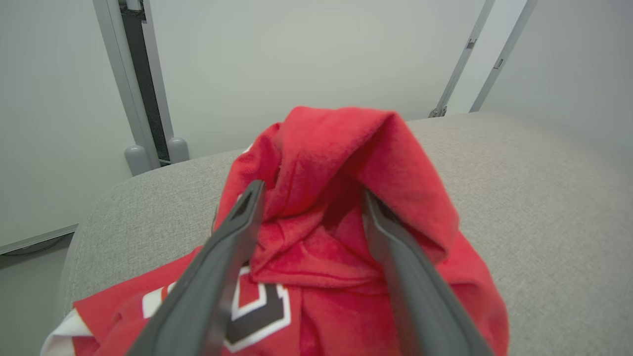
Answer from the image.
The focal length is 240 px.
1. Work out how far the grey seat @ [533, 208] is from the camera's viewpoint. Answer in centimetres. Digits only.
29.0
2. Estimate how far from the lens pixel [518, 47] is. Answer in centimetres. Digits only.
78.5
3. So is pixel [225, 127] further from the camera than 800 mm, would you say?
No.
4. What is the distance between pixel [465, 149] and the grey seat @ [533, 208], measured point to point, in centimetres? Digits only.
14.3
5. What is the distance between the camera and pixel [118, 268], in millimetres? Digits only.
190
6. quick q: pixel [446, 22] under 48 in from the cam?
Yes.
